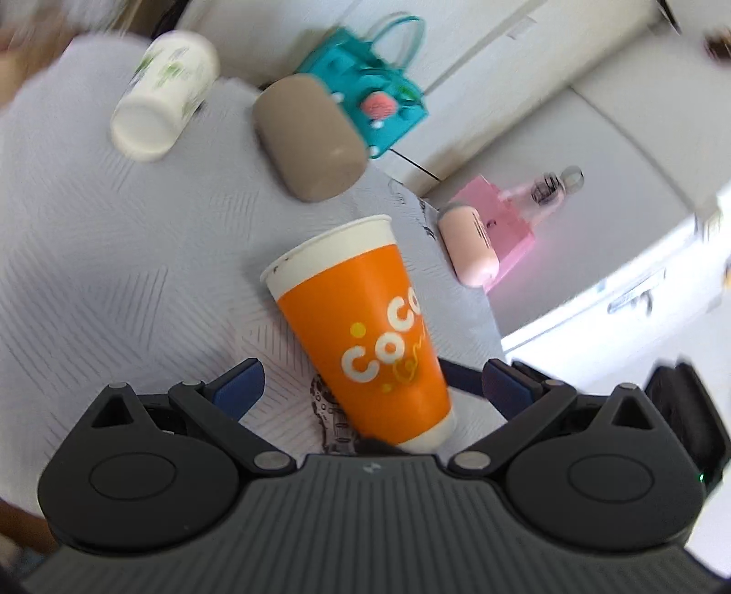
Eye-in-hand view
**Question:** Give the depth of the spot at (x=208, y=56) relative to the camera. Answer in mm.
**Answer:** About 192 millimetres.

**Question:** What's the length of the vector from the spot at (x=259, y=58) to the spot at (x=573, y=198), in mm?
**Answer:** About 949 millimetres.

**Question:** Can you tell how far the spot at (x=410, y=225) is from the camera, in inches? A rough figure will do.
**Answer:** About 17 inches.

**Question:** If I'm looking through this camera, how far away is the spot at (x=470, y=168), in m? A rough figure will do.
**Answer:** About 1.18 metres.

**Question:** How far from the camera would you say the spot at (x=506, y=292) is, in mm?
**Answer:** About 940 millimetres.

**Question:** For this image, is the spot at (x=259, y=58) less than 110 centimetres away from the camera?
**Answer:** Yes.

